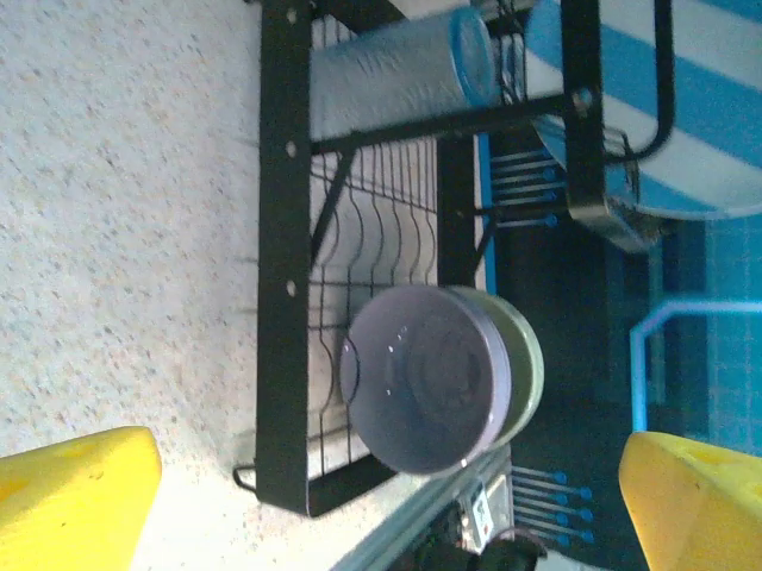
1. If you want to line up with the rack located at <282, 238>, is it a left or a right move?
left
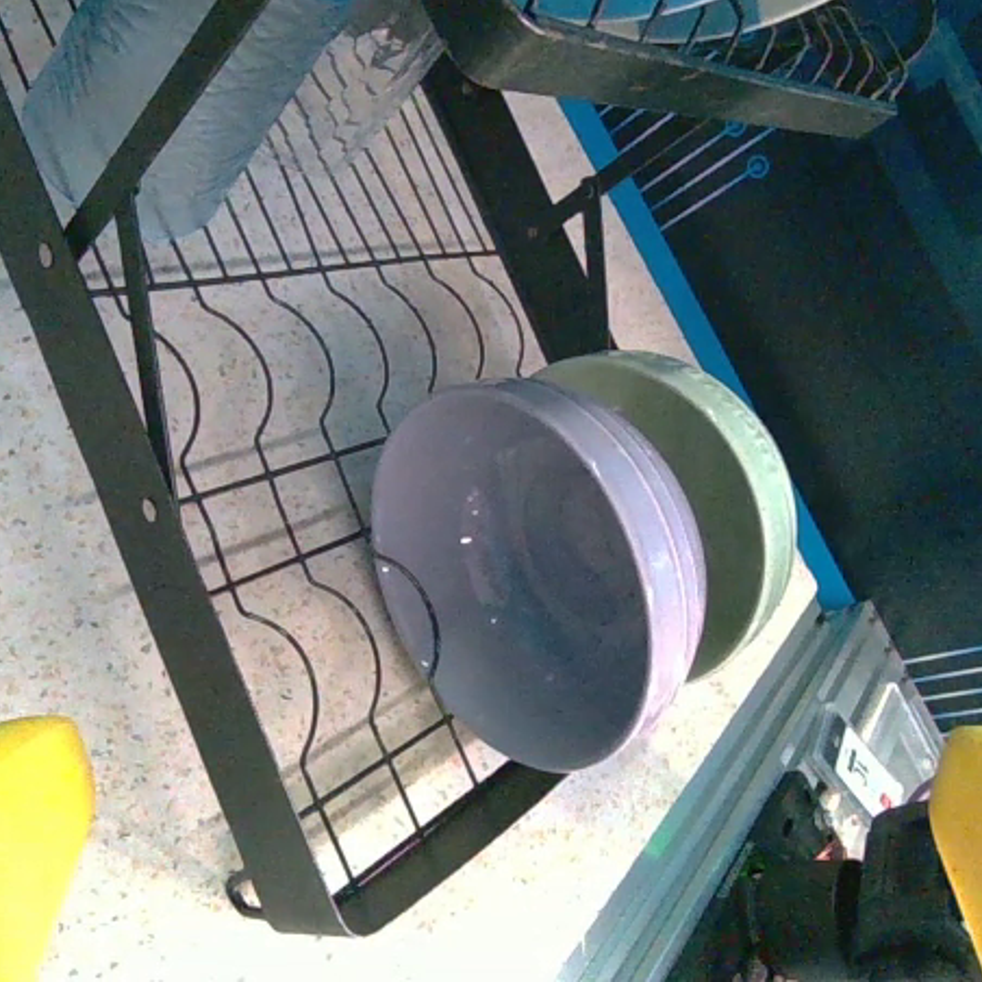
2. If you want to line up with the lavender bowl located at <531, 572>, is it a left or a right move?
right
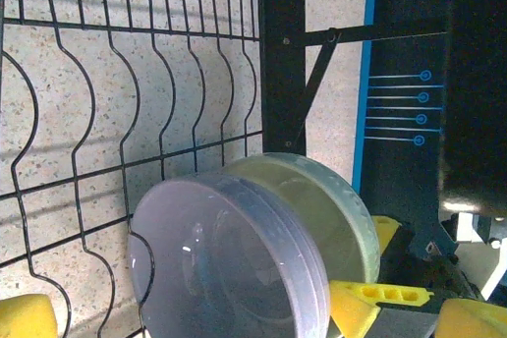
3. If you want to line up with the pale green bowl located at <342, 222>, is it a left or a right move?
right
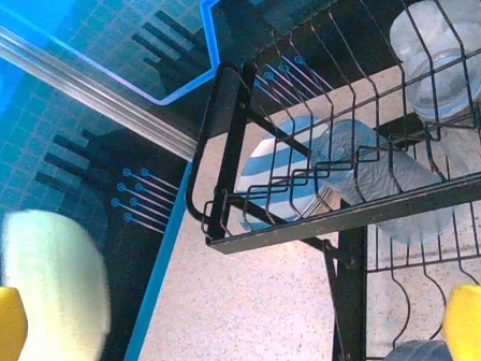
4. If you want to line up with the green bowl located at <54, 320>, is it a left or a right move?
left
